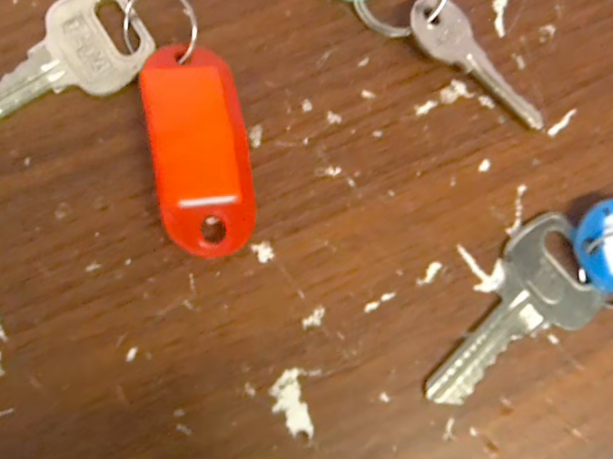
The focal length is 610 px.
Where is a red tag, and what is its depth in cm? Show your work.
Position in the image: (195, 122)
Endpoints: (152, 158), (247, 142)
Apparent size = sqrt((247 - 152)**2 + (158 - 142)**2) = 96 px
True size ~ 2.1 cm
Depth = focal length * true size / apparent size = 610 * 2.1 / 96 = 13.3 cm
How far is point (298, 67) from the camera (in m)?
0.151
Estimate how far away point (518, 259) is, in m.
0.150
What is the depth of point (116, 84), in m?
0.143
